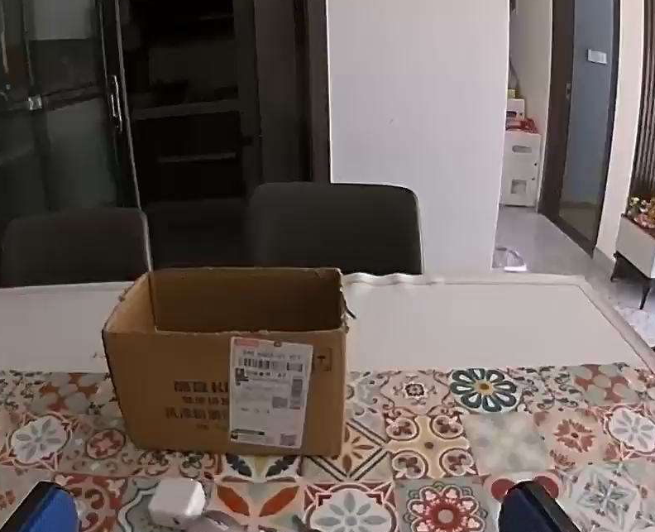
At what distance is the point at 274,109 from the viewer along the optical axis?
71.14 inches

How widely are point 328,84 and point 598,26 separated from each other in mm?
2872

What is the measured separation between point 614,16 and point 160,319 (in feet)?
10.045

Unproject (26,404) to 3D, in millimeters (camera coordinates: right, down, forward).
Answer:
(-396, 173, 570)

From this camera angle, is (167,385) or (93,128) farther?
(93,128)

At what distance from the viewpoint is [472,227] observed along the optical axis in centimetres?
178.8

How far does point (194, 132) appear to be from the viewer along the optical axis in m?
3.493

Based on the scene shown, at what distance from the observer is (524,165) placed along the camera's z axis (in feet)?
12.320

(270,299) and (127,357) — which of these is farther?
(270,299)

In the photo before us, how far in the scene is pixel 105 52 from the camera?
61.88 inches

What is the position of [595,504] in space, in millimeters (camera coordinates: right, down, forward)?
(283, 232, 430)

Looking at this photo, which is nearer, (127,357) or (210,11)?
(127,357)

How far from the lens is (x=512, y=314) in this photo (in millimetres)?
791

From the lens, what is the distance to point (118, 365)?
18.00 inches

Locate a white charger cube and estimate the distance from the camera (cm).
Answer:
(176, 500), 41.3 cm

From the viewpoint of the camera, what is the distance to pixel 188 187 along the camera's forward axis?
11.901 feet

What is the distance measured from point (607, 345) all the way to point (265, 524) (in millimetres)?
584

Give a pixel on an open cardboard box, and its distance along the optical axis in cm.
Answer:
(227, 372), 45.5 cm

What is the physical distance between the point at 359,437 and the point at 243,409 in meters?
0.142
